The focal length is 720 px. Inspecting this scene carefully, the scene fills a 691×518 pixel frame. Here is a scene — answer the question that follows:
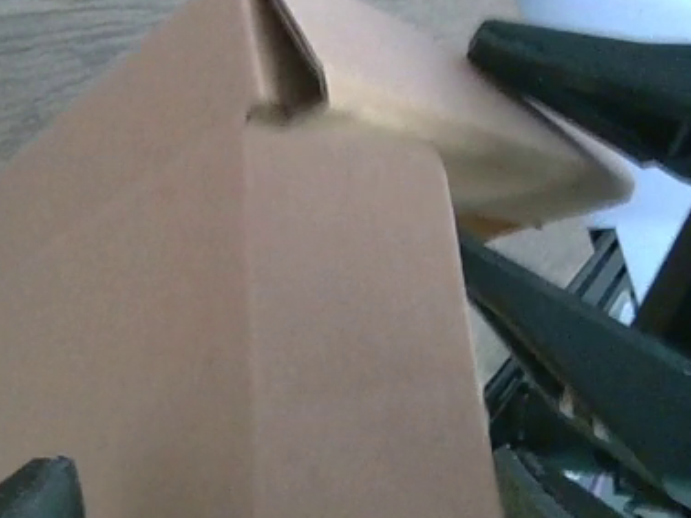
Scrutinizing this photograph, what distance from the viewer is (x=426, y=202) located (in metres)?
0.115

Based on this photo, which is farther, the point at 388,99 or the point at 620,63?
the point at 620,63

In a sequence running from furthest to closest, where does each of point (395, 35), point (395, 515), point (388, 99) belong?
point (395, 35) > point (388, 99) > point (395, 515)

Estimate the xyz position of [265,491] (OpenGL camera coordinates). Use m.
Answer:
(-0.009, -0.026, -0.082)

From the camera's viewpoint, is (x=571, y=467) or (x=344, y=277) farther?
(x=571, y=467)

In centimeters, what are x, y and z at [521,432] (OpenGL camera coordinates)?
(12.5, -12.4, -52.9)

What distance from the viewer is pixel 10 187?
156 millimetres

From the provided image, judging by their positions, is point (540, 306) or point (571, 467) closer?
point (540, 306)

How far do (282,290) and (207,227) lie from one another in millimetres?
15

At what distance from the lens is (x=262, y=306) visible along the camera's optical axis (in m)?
0.091

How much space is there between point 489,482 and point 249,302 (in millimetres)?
37

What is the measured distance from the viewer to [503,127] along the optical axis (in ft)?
0.486

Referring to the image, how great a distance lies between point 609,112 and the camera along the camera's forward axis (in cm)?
17.3

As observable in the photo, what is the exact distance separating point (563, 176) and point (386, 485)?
4.25 inches

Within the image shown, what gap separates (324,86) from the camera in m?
0.106

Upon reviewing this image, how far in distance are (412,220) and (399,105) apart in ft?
0.068

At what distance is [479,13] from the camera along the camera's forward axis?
0.629 meters

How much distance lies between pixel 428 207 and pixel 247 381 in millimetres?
43

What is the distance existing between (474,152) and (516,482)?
0.238 ft

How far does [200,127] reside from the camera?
4.24 inches

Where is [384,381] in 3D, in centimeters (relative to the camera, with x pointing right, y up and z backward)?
(0.5, -1.6, -9.4)

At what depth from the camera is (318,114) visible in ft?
0.352

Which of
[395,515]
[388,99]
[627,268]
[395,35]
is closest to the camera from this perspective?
[395,515]
